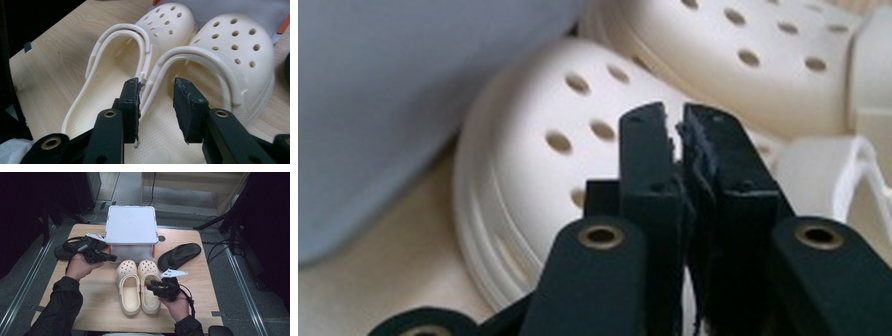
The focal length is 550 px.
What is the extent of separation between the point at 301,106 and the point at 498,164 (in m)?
0.099

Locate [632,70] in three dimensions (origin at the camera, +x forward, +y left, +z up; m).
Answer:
(0.214, -0.015, 0.039)

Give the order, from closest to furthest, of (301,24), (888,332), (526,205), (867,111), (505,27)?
(888,332) < (526,205) < (867,111) < (301,24) < (505,27)

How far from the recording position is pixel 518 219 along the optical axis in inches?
7.31

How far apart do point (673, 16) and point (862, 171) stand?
9.7 centimetres

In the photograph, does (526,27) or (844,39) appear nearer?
(844,39)

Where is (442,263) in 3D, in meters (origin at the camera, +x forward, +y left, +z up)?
(0.228, 0.062, -0.038)

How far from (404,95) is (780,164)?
159 mm

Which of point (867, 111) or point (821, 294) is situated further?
point (867, 111)

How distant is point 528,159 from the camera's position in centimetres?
18.5

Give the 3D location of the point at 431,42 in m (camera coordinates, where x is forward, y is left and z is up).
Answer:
(0.255, 0.075, 0.058)

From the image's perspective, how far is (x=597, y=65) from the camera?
20.7 centimetres

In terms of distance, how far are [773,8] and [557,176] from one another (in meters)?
0.131

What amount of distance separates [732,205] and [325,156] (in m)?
0.195

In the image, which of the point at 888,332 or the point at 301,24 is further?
the point at 301,24

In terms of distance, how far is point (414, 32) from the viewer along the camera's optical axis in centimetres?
25.4

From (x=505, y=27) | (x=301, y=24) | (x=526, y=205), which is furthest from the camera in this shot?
(x=505, y=27)

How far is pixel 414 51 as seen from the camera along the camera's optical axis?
0.820 feet

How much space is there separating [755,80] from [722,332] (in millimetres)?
160

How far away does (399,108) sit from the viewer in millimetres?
239

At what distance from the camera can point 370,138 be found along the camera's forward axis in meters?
0.231

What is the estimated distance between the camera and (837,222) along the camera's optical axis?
73 millimetres

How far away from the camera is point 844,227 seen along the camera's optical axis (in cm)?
7.2
